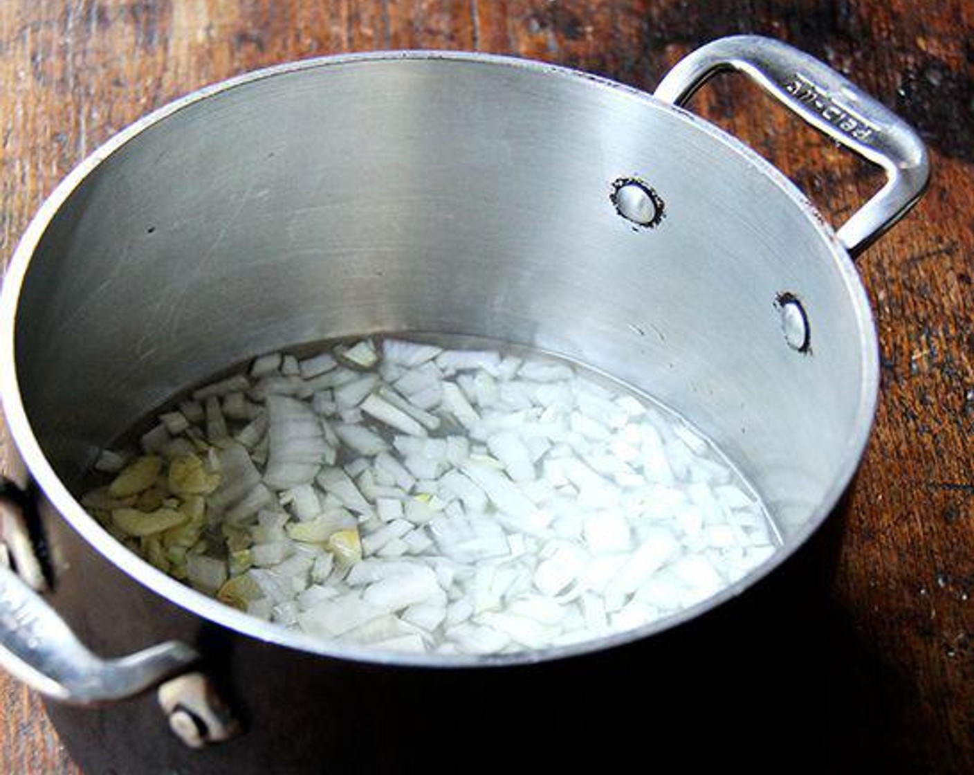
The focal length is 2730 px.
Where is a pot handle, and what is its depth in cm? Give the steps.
Location: (824, 115)
Edges: (709, 43), (921, 193)
Span in pixels = √((921 - 709)² + (193 - 43)²) = 260 px
Physical span ≈ 7.1 cm
Depth = focal length × physical span / span in pixels = 2730 × 7.1 / 260 = 74.5 cm
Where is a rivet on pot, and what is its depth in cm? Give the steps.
Location: (794, 323)
Edges: (785, 293), (804, 352)
Span in pixels = √((804 - 785)² + (352 - 293)²) = 62 px
Physical span ≈ 1.8 cm
Depth = focal length × physical span / span in pixels = 2730 × 1.8 / 62 = 79.3 cm
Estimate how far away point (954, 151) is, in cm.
87.6
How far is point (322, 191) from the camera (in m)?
0.83
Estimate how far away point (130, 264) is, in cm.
79.8
